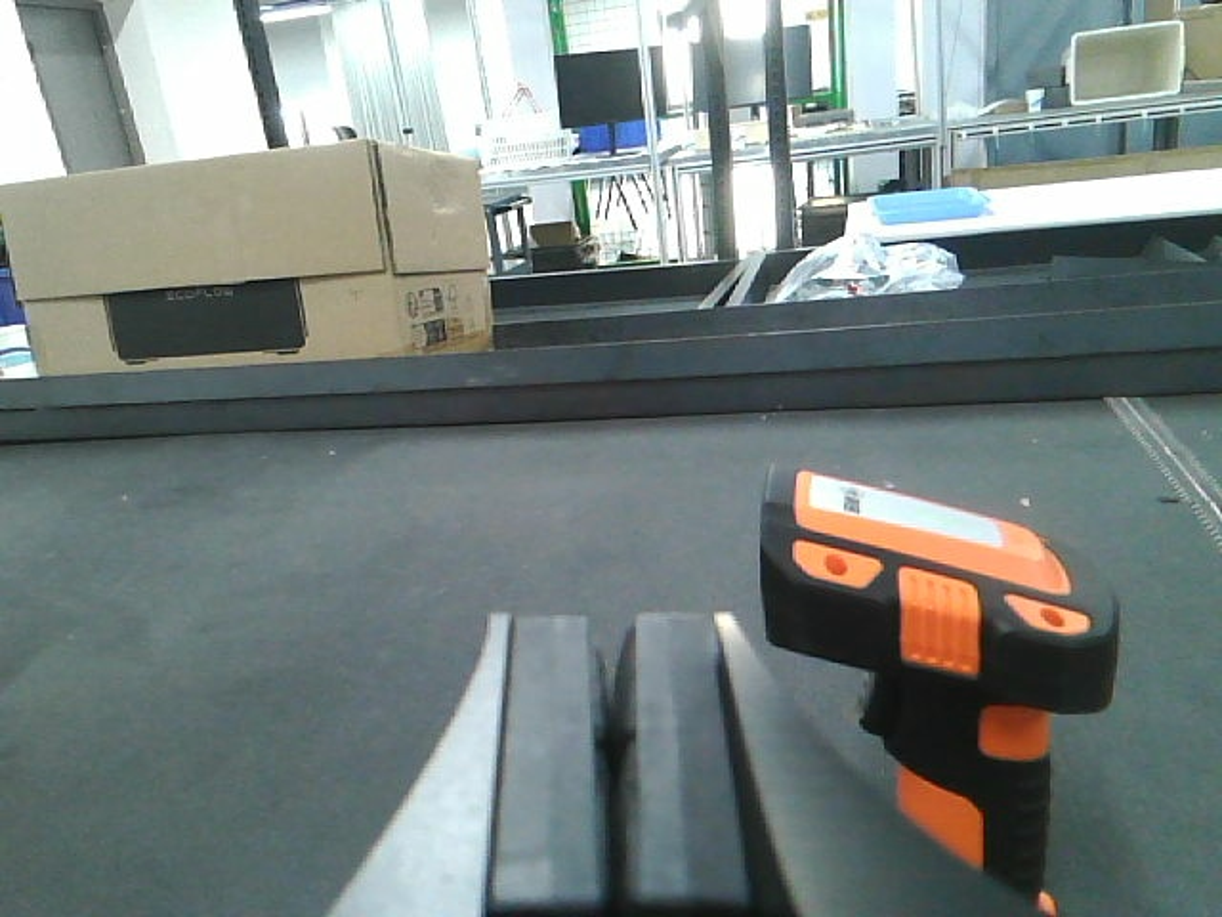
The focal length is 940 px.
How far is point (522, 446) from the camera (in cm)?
91.2
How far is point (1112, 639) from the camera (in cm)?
25.1
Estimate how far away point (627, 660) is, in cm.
11.6
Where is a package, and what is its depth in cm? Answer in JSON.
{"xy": [346, 249], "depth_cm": 98.9}
